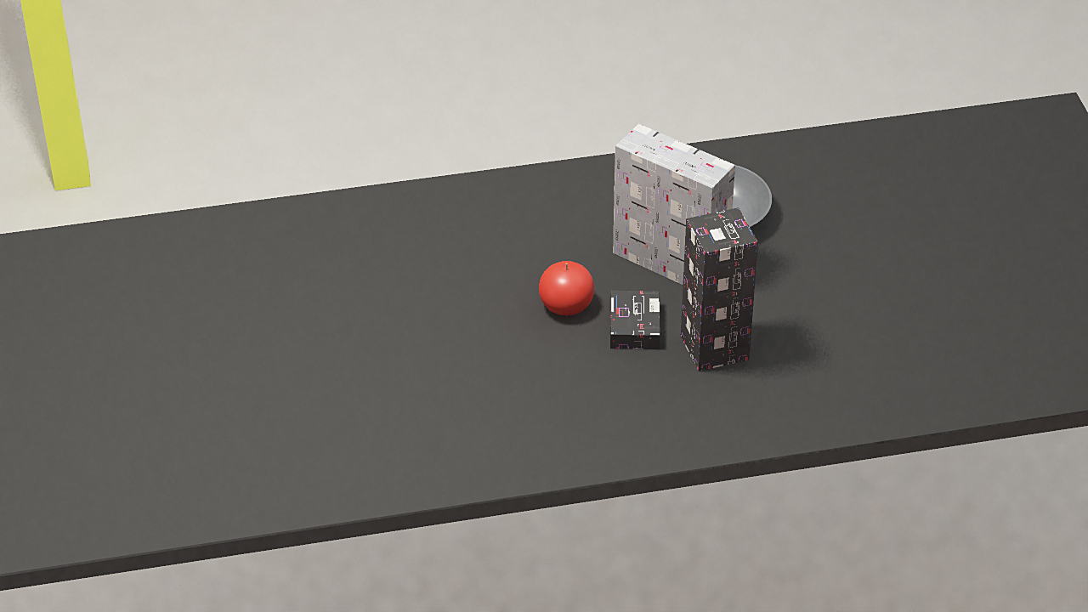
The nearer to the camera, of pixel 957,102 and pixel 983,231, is pixel 983,231.
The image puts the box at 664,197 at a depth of eleven feet.
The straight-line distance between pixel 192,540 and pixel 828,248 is three feet.
